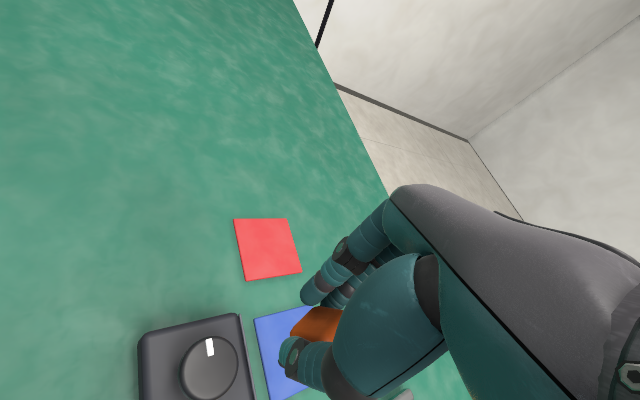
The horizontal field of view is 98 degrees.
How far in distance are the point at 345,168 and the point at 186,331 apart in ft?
1.670

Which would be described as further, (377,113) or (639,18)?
(639,18)

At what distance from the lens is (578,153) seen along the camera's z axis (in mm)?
3890

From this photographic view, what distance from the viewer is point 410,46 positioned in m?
2.792

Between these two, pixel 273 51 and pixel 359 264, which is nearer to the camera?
pixel 359 264

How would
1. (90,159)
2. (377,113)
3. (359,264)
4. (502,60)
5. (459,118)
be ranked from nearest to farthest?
(359,264)
(90,159)
(377,113)
(502,60)
(459,118)

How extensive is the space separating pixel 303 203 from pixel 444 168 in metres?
3.349

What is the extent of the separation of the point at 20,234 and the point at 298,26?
3.413 feet

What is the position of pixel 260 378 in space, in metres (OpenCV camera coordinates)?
(-0.072, 0.217, 0.338)

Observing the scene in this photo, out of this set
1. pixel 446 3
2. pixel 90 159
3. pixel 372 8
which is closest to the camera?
pixel 90 159

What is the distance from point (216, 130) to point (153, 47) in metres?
0.209

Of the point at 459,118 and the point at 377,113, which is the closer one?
the point at 377,113

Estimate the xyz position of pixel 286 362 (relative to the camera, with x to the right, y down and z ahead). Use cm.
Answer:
(-1.6, 7.5, 12.9)

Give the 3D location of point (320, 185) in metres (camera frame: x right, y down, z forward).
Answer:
(0.001, -0.032, 0.607)

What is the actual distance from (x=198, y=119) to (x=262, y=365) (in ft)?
1.351

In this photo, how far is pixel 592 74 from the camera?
3.813 m

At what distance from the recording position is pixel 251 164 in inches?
20.45

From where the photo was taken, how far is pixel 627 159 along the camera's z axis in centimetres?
353.7

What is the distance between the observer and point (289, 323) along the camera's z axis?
0.392m

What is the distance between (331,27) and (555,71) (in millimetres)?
3718

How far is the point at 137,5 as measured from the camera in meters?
0.570

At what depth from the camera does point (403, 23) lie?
99.95 inches

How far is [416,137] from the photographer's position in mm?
3474
